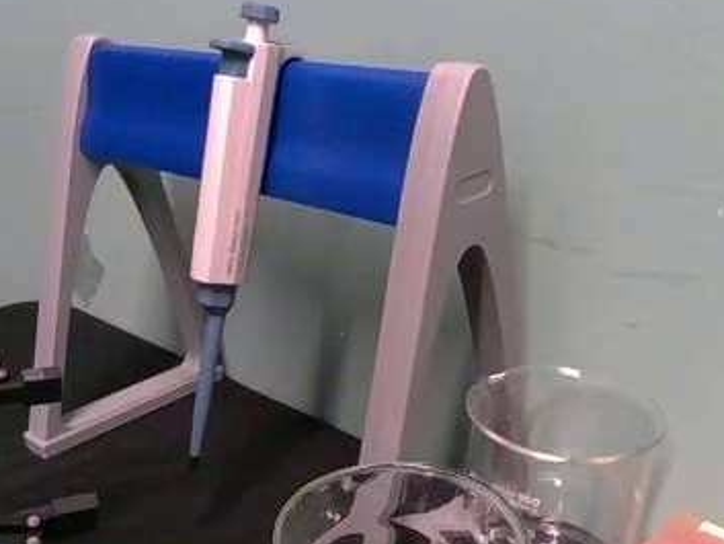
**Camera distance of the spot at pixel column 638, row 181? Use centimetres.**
Approximately 39.9 centimetres.

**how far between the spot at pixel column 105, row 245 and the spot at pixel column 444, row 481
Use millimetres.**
Approximately 641 millimetres.

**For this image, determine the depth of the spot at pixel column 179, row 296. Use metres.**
Approximately 0.623 metres.

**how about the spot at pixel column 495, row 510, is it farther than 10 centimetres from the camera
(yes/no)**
Yes.

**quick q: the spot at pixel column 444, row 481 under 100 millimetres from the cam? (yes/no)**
No.

